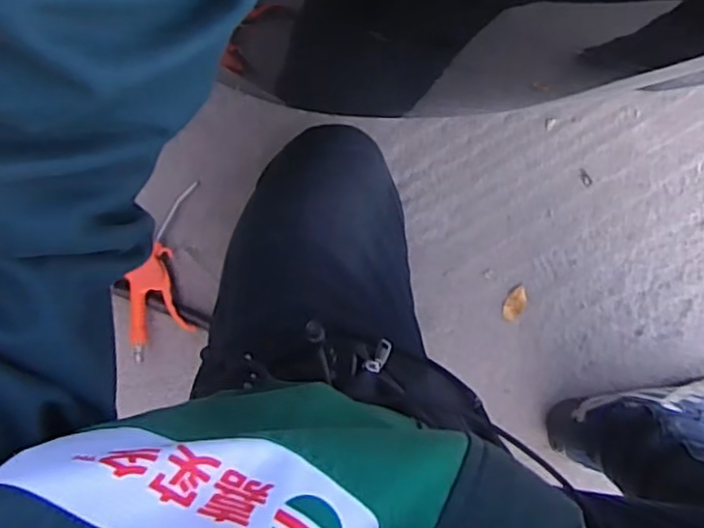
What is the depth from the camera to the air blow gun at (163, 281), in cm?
88.6
